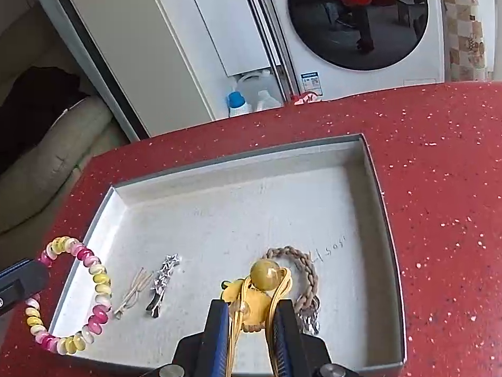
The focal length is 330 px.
**Question:** With respect to the gold bead at pixel column 264, row 275, what is the relative position of the tray at pixel column 311, row 196 along the camera's left/right, up/down and forward/back axes? (Unit: inches) Use signs: + is right and up and forward.
**Answer:** [2.0, 1.9, 6.6]

**Question:** Is the gold bead narrower than a width of 1 in?
**Answer:** yes

